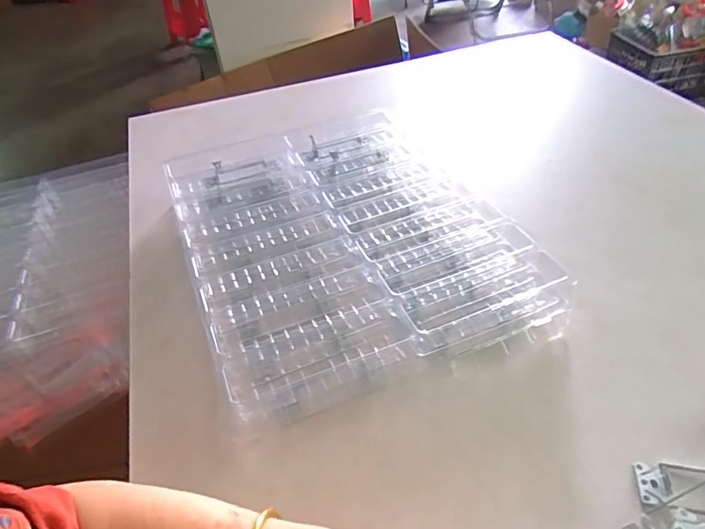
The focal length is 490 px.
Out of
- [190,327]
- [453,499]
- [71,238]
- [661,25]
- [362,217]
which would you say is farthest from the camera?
[661,25]

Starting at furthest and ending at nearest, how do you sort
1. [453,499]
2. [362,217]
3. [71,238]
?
[71,238] → [362,217] → [453,499]

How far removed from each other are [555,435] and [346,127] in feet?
1.600

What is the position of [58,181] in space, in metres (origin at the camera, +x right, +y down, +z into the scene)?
(-0.531, -0.150, 0.890)

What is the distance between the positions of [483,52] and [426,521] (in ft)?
2.875

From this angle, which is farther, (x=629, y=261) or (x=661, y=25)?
(x=661, y=25)

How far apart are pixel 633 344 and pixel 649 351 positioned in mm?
14

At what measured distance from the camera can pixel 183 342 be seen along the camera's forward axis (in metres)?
0.523

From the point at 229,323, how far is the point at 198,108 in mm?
588

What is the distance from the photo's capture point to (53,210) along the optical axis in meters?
0.859

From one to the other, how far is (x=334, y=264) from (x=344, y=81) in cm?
56.0

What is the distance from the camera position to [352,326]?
18.49 inches

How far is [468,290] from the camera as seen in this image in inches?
19.62

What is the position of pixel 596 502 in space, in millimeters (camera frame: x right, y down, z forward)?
(184, 180, 372)

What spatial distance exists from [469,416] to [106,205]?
72.1 centimetres

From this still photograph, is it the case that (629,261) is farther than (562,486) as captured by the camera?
Yes

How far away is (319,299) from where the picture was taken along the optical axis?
20.05 inches

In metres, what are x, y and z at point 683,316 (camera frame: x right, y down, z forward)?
(0.336, 0.052, 0.500)

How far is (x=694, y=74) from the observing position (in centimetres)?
193.5

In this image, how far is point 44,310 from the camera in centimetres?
66.7

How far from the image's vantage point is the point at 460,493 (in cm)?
38.7

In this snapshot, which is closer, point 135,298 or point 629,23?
point 135,298

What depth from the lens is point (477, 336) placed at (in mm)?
465
